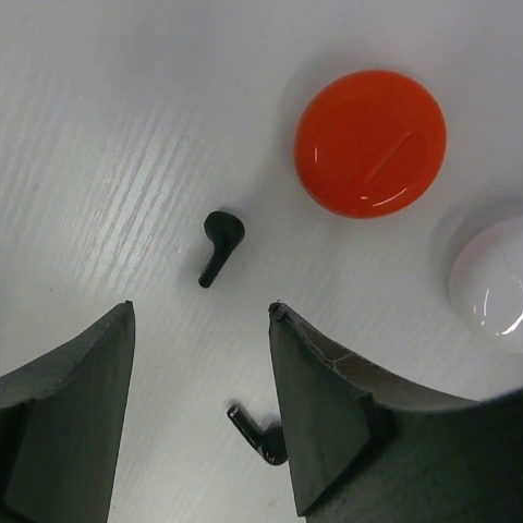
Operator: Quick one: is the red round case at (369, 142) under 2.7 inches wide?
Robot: Yes
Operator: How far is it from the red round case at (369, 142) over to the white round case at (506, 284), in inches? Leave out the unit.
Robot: 2.7
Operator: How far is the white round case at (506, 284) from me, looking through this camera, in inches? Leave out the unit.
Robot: 5.7
